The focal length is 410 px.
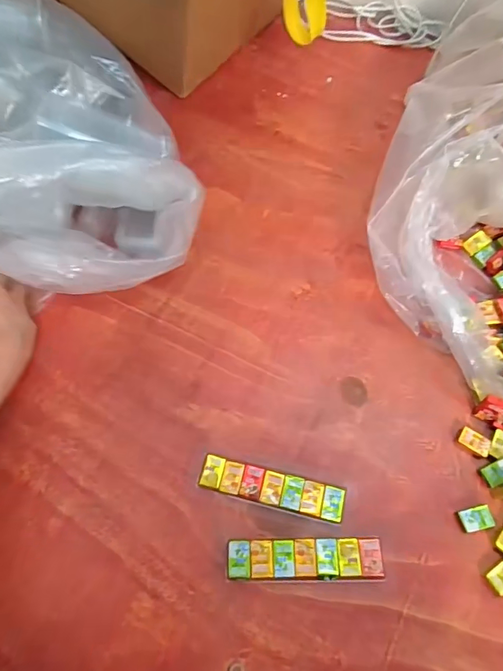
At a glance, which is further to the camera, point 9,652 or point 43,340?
point 43,340

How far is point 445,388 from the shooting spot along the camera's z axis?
38.5cm

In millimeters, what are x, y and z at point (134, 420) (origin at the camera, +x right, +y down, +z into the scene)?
(-107, 78, 375)

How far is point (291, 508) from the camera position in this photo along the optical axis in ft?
1.096

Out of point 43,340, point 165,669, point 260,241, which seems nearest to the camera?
point 165,669

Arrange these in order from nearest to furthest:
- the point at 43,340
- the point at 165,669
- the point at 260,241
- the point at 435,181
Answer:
1. the point at 165,669
2. the point at 435,181
3. the point at 43,340
4. the point at 260,241

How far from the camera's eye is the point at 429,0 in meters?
0.601

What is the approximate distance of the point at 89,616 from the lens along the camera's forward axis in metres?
0.311

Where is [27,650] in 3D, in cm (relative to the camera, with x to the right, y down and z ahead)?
(-16.5, 23.1, 30.0)

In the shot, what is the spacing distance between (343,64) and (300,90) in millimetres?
81

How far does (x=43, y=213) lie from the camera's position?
0.386 m

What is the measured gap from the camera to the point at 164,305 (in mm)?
425

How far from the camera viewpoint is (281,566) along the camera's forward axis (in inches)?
12.48

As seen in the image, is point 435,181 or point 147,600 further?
point 435,181

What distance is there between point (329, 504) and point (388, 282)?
8.12 inches

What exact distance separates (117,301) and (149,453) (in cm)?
16.2

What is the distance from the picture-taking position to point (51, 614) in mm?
311

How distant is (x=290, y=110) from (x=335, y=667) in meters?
0.604

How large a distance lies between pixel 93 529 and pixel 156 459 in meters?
0.072

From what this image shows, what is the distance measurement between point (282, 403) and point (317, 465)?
62 millimetres

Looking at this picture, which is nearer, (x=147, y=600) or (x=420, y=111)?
(x=147, y=600)

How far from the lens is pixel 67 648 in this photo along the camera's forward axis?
30.2cm

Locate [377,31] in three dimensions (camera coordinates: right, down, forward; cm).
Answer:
(19.4, -46.8, 62.9)
